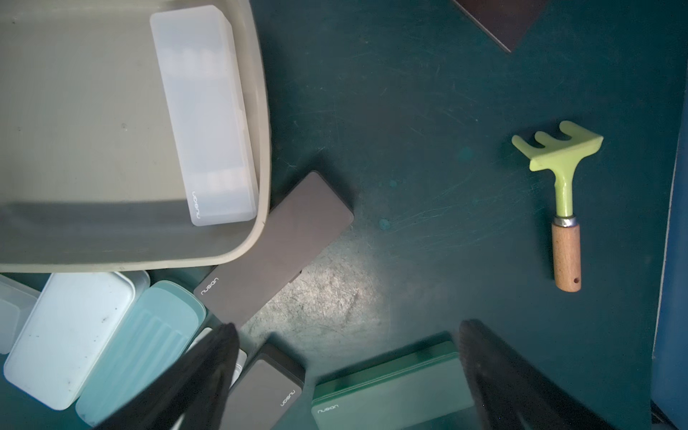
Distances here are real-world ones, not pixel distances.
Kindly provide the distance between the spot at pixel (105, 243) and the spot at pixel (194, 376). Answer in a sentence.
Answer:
It comes to 271 millimeters.
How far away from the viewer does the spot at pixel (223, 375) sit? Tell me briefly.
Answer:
Approximately 89 millimeters.
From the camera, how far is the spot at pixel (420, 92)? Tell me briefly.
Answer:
263 millimeters from the camera.
